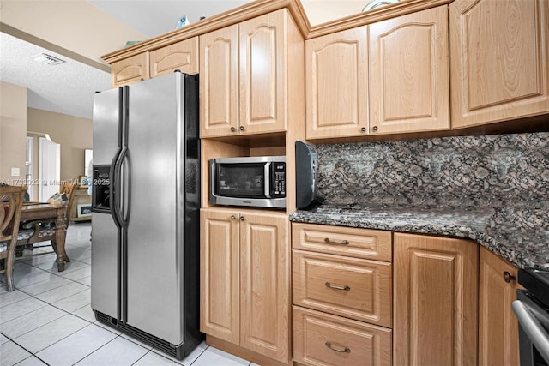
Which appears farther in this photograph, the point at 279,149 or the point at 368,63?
the point at 279,149

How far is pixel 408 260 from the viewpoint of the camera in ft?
3.72

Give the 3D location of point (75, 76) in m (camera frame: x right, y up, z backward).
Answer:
(-3.17, 1.69, -3.87)

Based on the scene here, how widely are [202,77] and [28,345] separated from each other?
213 centimetres

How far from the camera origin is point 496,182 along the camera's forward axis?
147cm

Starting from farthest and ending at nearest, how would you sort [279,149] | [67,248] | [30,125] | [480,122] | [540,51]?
[30,125]
[67,248]
[279,149]
[480,122]
[540,51]

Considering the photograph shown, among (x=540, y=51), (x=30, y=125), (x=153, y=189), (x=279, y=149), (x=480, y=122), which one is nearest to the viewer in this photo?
(x=540, y=51)

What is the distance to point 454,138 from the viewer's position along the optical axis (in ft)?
5.19

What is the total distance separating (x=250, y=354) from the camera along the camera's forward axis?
1.51 metres

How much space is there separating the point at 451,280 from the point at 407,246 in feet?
0.69

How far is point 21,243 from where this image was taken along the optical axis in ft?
8.85

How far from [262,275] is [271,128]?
87 cm

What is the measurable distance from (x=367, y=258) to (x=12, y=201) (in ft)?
10.4

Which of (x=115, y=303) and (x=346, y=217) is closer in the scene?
(x=346, y=217)

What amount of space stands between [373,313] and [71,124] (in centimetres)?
775

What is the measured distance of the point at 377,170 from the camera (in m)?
1.77

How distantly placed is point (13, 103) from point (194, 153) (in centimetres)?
497

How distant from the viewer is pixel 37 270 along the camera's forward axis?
2.92m

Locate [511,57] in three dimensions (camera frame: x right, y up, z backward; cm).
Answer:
(111, 59, -114)

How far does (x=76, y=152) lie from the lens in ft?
20.5

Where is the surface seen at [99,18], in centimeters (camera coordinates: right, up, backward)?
(-157, 147, -218)

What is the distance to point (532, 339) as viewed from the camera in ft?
1.73

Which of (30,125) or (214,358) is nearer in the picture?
(214,358)
